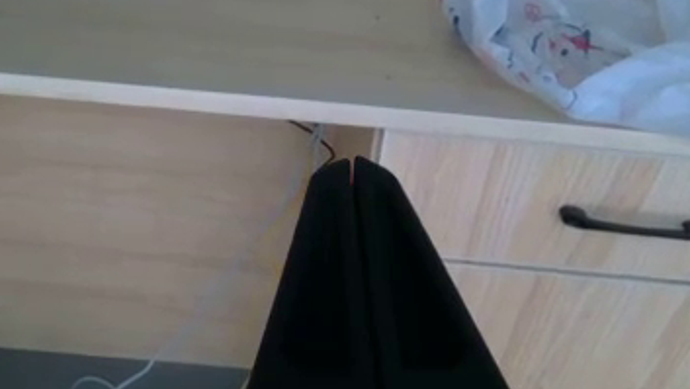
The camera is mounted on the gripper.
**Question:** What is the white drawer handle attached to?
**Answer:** The handle is black, not white, and it is attached to the upper drawer front on the right.

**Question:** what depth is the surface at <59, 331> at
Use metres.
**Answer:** roughly 1.381 m

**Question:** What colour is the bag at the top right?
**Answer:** The bag is mostly white with some coloured printing.

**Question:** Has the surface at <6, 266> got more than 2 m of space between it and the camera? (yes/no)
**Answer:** no

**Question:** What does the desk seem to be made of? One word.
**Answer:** Wood

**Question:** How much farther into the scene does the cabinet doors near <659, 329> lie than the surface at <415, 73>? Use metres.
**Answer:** roughly 0.102 m

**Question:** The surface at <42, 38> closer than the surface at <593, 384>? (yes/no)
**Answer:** yes

